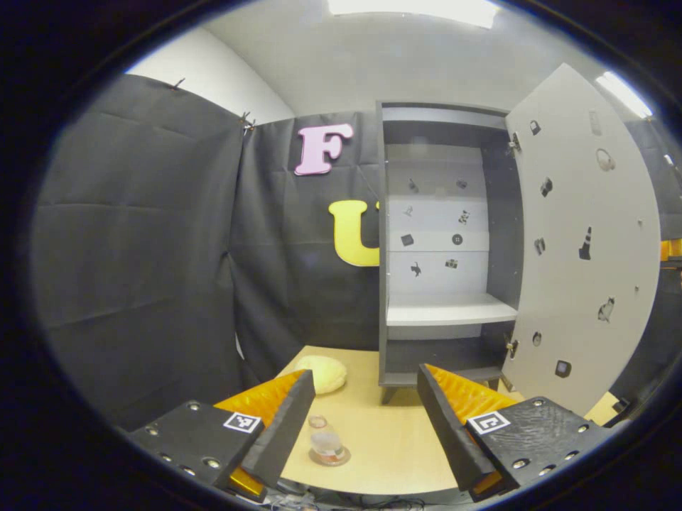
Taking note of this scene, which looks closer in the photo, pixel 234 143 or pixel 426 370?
pixel 426 370

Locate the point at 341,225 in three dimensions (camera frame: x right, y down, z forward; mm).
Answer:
(0, -159, 1048)

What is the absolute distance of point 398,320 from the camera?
579 mm

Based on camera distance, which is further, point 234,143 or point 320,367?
point 234,143

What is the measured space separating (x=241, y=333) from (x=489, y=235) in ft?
4.425

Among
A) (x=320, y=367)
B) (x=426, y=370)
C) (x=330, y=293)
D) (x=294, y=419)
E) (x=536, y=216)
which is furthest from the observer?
(x=330, y=293)

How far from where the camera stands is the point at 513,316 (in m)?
0.472

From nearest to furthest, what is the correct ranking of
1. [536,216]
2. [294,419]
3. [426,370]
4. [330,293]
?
[294,419]
[426,370]
[536,216]
[330,293]

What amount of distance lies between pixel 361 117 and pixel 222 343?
5.297 feet

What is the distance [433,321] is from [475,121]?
684 millimetres

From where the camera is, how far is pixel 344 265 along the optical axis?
104.6 cm

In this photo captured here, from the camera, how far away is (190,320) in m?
0.875

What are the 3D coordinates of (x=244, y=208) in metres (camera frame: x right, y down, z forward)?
(-0.535, -0.293, 1.150)

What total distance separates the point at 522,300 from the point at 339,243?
0.794 metres

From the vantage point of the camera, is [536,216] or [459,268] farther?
[459,268]

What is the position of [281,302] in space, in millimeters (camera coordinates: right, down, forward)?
(-307, 271, 1112)

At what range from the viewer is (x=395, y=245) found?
2.714 feet

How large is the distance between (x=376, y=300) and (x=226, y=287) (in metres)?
0.791

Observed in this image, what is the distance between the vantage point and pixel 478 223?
2.461ft

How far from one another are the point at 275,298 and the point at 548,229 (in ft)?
3.766

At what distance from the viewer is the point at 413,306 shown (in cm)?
67.8

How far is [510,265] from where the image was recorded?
546mm

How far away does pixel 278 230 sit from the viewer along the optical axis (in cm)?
111.2
